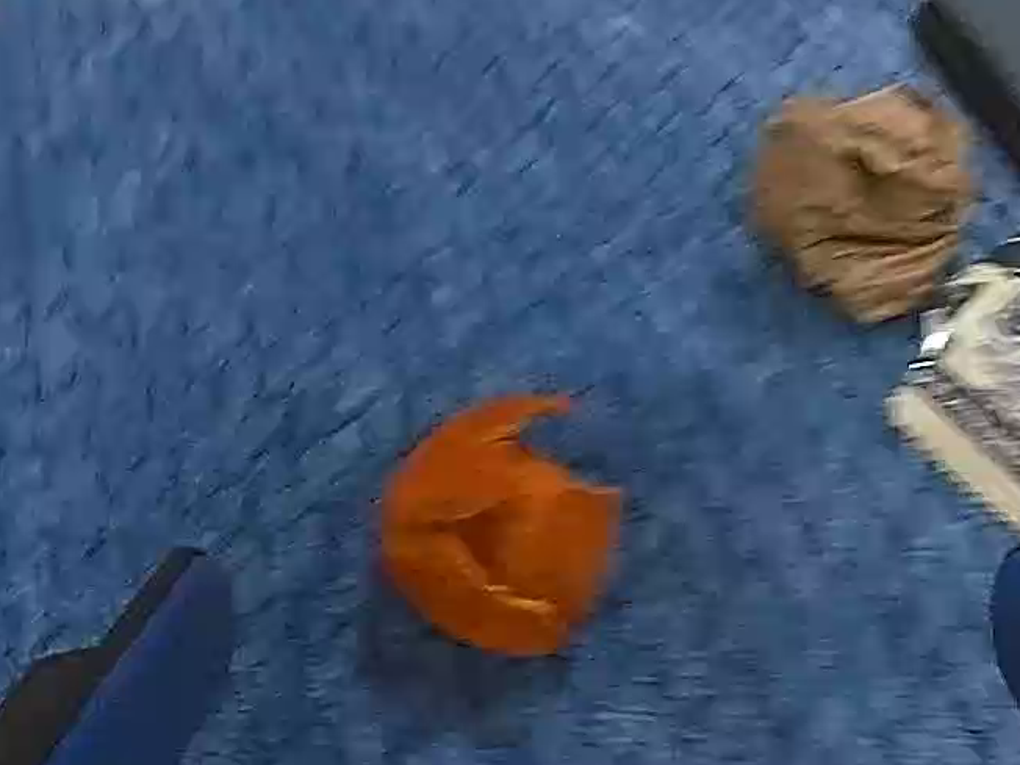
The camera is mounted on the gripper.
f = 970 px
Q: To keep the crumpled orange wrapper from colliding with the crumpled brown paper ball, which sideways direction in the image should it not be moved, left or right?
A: right
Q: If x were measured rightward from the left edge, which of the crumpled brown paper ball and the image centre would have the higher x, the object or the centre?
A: the object
